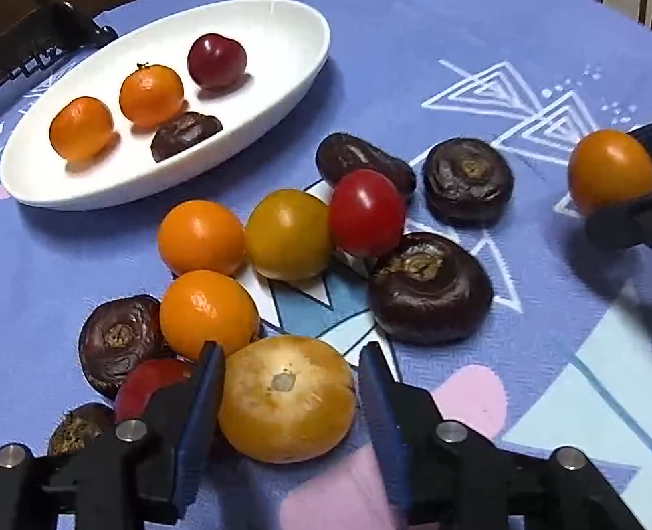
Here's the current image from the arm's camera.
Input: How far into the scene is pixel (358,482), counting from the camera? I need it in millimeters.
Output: From the lens, pixel (358,482) is about 119 millimeters away.
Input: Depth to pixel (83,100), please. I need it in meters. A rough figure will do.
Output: The depth of pixel (83,100) is 0.22 meters.
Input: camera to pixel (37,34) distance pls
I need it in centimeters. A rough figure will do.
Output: The distance between the lens and pixel (37,34) is 37 centimeters.
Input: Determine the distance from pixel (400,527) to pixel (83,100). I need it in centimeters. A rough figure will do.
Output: Straight-line distance, pixel (400,527) to pixel (83,100): 28 centimeters.
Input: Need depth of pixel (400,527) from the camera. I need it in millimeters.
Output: Relative to the camera, pixel (400,527) sits at a depth of 108 millimeters.
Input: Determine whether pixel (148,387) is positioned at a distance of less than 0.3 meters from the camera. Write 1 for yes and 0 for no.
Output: 1
